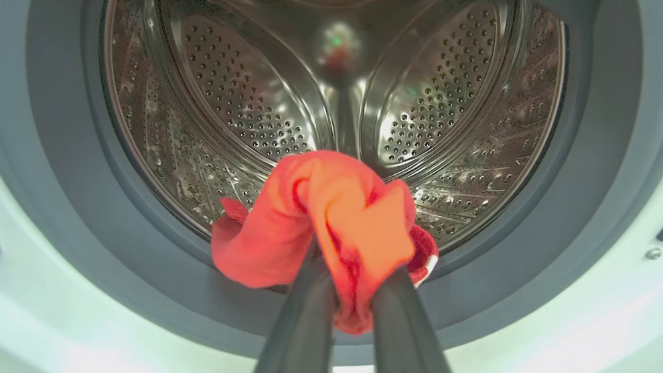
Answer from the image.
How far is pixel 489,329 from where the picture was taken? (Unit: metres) approx. 0.227 metres
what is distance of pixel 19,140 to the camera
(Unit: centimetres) approx. 16.7 centimetres
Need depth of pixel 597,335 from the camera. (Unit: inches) approx. 8.3 inches
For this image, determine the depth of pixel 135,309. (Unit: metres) approx. 0.234 metres
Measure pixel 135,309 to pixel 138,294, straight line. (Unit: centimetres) approx. 1.5 centimetres
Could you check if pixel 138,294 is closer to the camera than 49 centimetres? yes
